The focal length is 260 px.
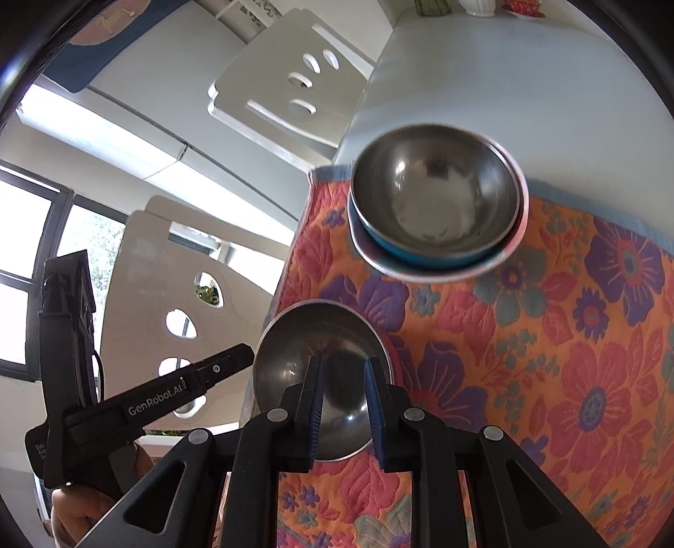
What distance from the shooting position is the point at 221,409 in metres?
0.32

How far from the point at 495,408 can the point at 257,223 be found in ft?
3.42

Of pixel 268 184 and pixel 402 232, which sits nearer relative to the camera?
pixel 402 232

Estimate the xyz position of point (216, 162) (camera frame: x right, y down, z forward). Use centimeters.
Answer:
(-35.7, -40.1, 62.4)

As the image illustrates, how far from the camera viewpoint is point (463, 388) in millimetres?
165

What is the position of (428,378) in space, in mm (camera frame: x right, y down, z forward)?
(66, 58, 179)

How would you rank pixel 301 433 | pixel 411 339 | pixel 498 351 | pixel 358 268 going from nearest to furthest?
pixel 301 433, pixel 498 351, pixel 411 339, pixel 358 268

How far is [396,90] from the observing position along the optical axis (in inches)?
10.37

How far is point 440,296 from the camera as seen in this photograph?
18.7cm

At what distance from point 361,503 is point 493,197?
0.851 ft

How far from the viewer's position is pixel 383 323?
20.4 centimetres

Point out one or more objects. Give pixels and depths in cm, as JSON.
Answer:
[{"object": "stacked bowls", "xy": [438, 202], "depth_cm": 16.8}]

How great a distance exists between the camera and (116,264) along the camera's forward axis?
0.685 ft

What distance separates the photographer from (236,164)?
0.67 metres

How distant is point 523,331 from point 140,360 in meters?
0.39

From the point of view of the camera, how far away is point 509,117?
18.4 centimetres

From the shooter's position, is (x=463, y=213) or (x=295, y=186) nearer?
(x=463, y=213)

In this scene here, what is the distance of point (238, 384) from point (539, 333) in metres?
0.35
